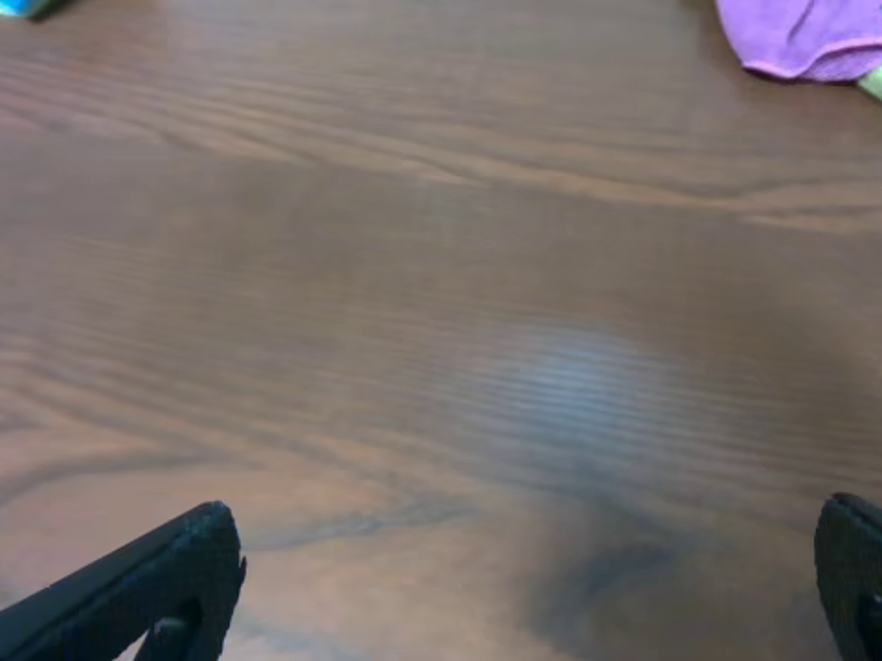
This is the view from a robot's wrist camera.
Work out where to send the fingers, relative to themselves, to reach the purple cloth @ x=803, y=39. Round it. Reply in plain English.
About 18 cm to the right, 8 cm up and 35 cm forward.
